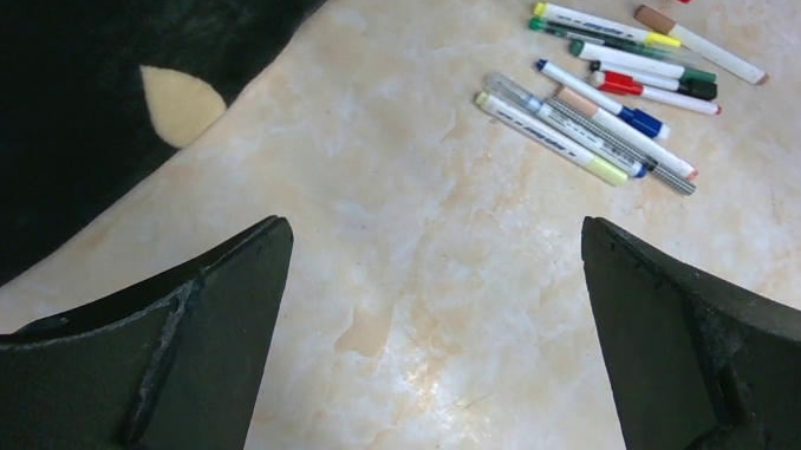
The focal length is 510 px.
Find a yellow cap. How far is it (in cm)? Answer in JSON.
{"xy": [614, 177], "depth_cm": 36.7}
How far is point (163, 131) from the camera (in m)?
0.283
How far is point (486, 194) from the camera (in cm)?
35.3
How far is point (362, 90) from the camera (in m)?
0.351
